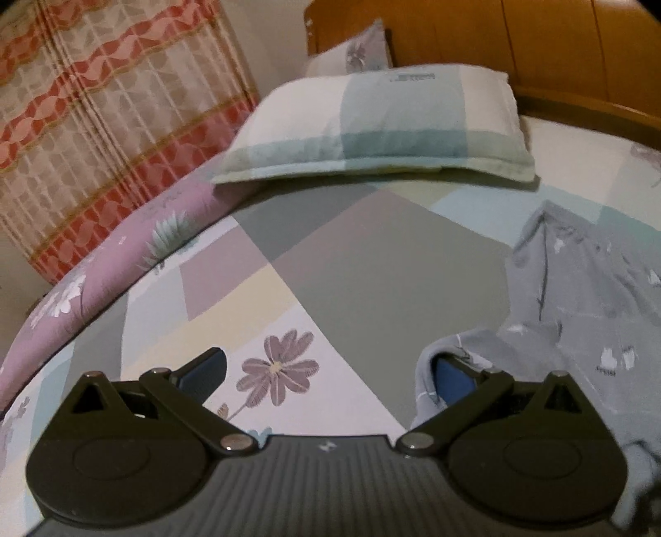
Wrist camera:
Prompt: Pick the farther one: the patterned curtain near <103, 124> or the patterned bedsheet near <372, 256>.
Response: the patterned curtain

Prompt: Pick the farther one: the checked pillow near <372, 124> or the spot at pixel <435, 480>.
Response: the checked pillow near <372, 124>

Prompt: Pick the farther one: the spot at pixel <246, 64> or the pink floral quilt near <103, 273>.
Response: the spot at pixel <246, 64>

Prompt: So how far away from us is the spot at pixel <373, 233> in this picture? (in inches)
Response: 18.1 inches

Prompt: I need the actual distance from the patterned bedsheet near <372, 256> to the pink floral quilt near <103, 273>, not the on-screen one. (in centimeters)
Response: 69.9 centimeters

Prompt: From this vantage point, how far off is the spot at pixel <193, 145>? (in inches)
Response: 77.2 inches

